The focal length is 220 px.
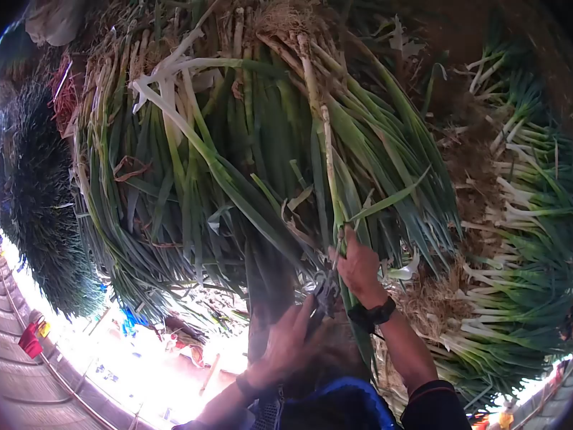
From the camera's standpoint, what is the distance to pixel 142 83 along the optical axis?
392 mm

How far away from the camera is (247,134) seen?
0.52 meters

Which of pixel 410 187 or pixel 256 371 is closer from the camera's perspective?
pixel 256 371

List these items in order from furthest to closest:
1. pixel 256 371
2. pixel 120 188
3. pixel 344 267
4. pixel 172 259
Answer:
pixel 172 259 → pixel 120 188 → pixel 344 267 → pixel 256 371

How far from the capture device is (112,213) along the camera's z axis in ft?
1.65

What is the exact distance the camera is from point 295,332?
12.97 inches

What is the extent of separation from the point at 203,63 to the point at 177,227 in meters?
0.47

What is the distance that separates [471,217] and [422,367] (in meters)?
0.72

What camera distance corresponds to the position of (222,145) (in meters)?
0.56

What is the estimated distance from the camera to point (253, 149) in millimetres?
533

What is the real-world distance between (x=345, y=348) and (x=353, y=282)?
22.5cm

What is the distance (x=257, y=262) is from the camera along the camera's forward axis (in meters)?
0.66

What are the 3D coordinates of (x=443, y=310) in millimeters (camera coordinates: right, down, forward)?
(678, 409, 703)

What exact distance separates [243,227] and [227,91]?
38.3 centimetres

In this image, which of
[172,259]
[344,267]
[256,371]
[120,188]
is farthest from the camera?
[172,259]

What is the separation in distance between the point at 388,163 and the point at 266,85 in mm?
377

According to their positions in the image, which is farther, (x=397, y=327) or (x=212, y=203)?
(x=212, y=203)

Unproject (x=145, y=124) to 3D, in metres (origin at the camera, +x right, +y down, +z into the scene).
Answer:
(-0.387, -0.251, 0.480)

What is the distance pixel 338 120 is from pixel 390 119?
18.8cm

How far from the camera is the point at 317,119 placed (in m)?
0.49

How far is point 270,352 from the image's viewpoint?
1.119 ft

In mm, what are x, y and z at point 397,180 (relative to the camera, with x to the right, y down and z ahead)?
(297, -92, 535)
